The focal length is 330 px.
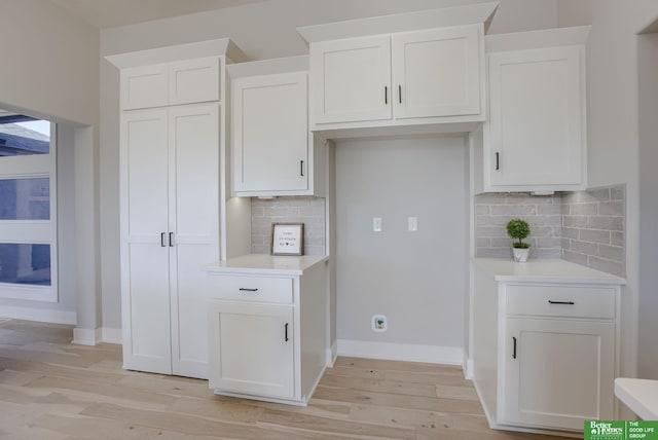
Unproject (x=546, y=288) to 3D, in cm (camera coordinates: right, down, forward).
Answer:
(117, 37, 175)

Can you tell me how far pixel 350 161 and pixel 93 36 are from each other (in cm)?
287

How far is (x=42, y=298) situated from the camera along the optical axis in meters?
3.85

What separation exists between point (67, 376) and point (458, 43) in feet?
12.1

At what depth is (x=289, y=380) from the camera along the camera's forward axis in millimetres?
2072

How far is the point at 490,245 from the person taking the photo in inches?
94.8

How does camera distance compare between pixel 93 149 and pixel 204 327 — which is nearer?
pixel 204 327

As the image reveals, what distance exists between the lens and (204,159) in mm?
2430

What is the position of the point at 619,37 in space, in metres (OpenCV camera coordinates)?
(1.48, -0.93, 1.66)

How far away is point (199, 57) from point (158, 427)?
2.50m

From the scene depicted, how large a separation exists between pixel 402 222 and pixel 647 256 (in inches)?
58.3

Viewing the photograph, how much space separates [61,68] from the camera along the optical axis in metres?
2.93

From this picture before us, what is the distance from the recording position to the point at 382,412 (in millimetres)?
2043

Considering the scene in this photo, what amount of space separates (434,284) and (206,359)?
6.16ft

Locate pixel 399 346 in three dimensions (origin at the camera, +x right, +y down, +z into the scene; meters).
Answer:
(0.59, 1.07, 2.75)

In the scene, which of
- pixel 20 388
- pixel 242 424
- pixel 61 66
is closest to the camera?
pixel 242 424

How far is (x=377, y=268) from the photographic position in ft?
9.10

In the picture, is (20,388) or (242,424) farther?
(20,388)

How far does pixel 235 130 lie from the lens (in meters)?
2.44

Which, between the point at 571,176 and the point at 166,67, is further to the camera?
the point at 166,67

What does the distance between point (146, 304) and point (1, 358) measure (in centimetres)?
157

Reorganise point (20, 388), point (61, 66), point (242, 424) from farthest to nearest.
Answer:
1. point (61, 66)
2. point (20, 388)
3. point (242, 424)

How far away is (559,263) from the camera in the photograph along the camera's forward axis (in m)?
2.15
